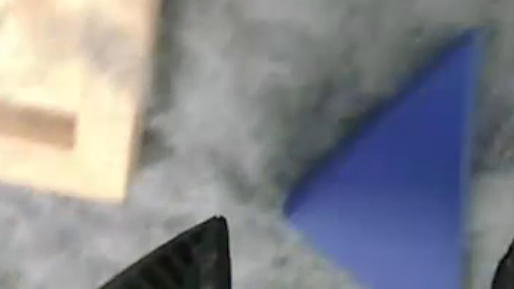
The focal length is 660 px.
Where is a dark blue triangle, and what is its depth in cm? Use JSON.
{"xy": [401, 187], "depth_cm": 12.3}
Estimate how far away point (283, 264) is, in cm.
14.2
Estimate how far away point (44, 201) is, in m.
0.136
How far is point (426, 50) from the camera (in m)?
0.119
